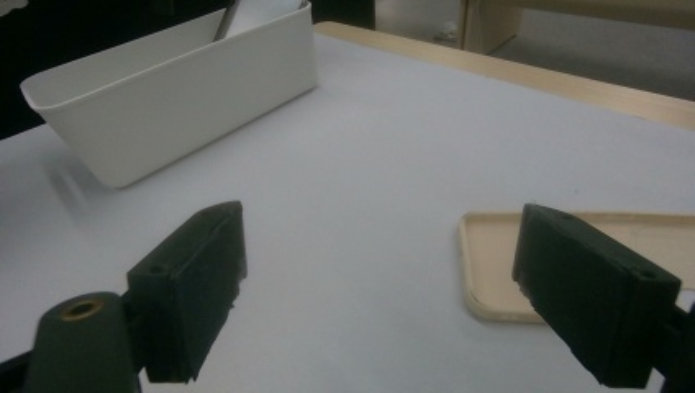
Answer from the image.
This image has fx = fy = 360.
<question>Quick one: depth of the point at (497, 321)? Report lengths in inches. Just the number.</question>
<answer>8.2</answer>
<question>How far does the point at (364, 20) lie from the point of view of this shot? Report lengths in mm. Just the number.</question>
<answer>1388</answer>
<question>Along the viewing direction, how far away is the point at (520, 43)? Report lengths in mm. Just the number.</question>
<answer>2052</answer>
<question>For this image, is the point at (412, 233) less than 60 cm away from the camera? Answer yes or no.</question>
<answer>yes</answer>
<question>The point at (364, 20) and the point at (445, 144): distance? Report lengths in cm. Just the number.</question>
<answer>123.3</answer>
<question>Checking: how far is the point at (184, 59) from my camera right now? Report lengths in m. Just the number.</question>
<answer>0.318</answer>
